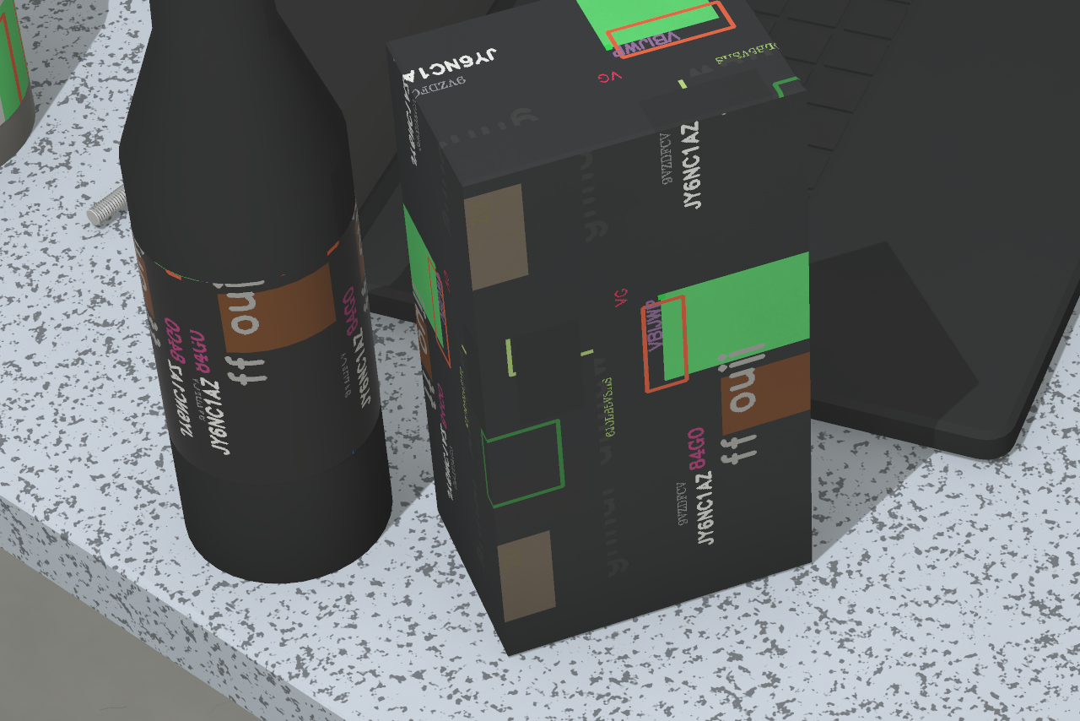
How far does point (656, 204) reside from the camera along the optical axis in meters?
0.926

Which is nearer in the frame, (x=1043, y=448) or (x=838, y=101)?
(x=1043, y=448)

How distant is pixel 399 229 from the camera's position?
44.51 inches

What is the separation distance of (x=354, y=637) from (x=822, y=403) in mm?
153

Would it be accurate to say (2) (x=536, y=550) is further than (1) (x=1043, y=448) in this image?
No

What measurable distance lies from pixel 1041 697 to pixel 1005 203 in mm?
187

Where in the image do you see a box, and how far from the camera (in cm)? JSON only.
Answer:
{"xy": [609, 302], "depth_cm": 94.2}

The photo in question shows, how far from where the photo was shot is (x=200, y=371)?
0.990 metres

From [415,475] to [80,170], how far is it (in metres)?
0.179

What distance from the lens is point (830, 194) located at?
1.131 m

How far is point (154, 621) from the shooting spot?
105.6cm

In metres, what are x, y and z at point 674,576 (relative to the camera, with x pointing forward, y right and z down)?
(1.020, 0.037, 0.059)

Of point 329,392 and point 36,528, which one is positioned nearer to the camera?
point 329,392

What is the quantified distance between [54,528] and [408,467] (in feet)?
0.339

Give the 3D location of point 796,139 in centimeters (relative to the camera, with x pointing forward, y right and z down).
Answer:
(92.8, 6.4, -5.5)

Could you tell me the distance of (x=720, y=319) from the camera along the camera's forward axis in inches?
37.82

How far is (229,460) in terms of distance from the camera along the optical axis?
101.1 cm

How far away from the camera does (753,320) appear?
965 millimetres
